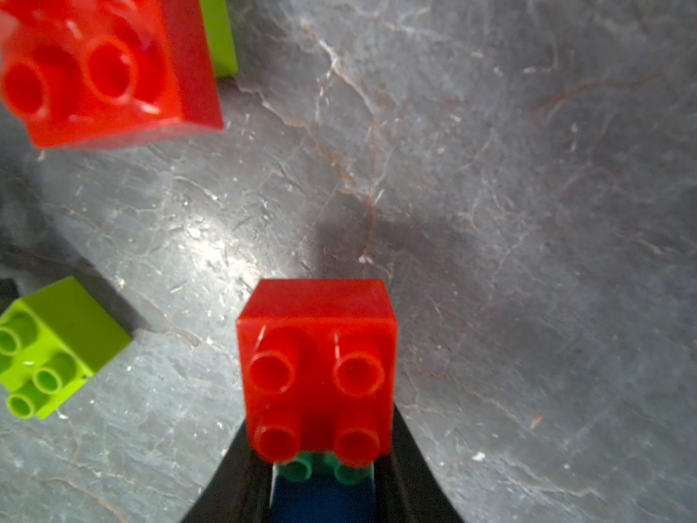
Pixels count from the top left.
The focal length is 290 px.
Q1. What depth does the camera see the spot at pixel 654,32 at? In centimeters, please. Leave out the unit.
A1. 8.1

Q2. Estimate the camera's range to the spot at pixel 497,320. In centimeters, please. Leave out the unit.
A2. 10.4

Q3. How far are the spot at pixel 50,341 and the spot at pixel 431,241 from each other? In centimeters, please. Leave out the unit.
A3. 12.5

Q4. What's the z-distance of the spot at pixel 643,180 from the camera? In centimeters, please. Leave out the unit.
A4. 9.2

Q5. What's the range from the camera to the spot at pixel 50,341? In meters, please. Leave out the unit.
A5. 0.085

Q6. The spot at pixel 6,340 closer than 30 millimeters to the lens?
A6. no

